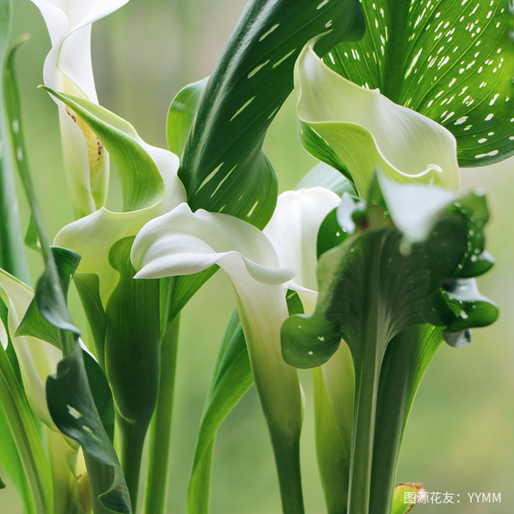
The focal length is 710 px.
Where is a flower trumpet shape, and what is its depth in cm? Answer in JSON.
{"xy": [252, 293], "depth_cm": 28.6}
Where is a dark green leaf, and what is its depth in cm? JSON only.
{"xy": [132, 338], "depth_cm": 29.9}
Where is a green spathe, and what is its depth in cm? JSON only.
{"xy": [372, 130], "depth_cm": 27.5}
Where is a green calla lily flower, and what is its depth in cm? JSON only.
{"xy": [125, 220], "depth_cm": 28.3}
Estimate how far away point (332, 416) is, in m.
0.315
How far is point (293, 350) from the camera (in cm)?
25.5
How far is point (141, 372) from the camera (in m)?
0.301
